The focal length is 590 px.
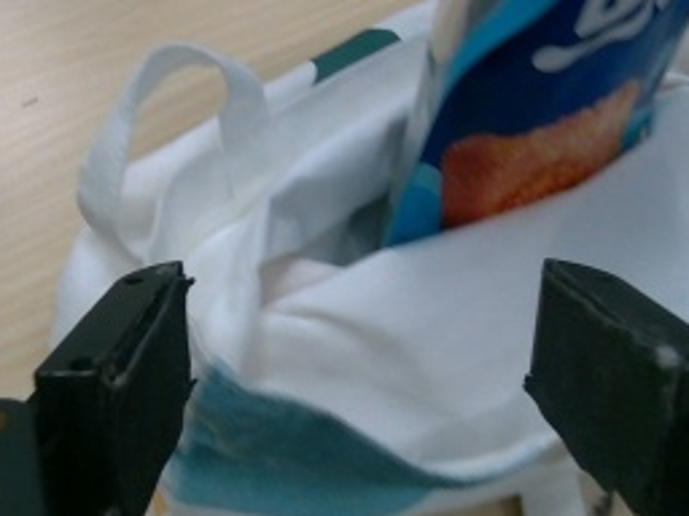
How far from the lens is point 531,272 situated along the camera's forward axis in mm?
191

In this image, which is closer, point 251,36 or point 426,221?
point 426,221

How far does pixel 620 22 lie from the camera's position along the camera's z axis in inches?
5.87

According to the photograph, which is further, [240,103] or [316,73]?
[316,73]

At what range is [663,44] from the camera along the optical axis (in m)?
0.167

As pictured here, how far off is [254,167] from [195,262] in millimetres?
42

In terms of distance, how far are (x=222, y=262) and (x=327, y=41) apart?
204 millimetres

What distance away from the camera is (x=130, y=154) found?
0.285 metres

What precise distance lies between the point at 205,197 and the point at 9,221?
0.111 m

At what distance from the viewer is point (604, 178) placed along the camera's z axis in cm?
19.7

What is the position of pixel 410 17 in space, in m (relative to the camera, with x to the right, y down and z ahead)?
(0.035, -0.131, 0.318)

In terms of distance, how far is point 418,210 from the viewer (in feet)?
0.601

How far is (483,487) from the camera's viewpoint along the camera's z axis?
6.79 inches

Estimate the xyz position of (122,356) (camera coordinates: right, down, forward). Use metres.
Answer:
(-0.028, 0.012, 0.072)

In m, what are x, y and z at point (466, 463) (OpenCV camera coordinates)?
(0.037, 0.062, 0.178)

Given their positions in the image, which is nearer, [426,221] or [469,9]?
[469,9]

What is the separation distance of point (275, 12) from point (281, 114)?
0.575 ft

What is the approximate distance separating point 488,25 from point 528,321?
0.095 m

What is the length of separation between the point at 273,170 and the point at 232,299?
0.058 metres

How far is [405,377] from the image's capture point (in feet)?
0.609

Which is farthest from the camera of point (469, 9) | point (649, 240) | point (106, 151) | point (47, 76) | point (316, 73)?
point (47, 76)

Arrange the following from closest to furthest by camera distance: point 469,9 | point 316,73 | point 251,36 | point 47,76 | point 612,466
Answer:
point 612,466, point 469,9, point 316,73, point 47,76, point 251,36

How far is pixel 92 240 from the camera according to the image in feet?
0.667
